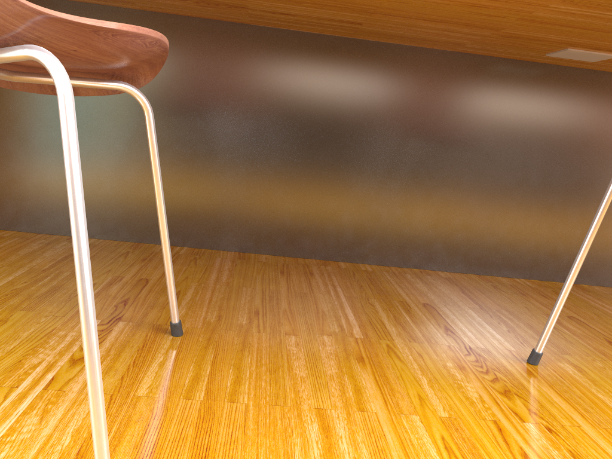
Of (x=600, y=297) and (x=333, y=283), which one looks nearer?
(x=333, y=283)

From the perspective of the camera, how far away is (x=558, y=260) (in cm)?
143

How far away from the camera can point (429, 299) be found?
3.73ft

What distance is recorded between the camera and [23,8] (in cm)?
41

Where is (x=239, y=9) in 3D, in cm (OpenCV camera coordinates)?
(-14, -46, 111)

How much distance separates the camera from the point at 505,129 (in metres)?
1.35

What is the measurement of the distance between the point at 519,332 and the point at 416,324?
0.66 ft

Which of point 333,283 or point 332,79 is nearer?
point 333,283

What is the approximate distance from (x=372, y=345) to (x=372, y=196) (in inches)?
22.8

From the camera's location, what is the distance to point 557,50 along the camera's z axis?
3.79ft

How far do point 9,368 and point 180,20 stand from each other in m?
0.90

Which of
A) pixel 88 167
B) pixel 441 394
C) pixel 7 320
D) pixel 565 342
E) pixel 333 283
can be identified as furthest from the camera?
pixel 88 167

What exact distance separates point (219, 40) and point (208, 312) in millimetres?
688

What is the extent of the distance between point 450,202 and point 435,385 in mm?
732

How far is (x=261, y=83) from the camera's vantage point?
4.23 ft

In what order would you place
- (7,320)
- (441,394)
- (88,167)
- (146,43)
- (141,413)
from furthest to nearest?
1. (88,167)
2. (7,320)
3. (441,394)
4. (141,413)
5. (146,43)

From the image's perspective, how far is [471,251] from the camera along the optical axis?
1405mm

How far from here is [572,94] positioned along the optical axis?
134 cm

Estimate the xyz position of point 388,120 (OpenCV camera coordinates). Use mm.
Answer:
(205, -273, 1325)

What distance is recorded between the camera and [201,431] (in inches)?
22.1

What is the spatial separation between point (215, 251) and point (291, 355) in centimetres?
62

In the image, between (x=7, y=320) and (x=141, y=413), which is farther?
(x=7, y=320)

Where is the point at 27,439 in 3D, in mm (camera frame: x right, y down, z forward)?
(-270, 204, 514)
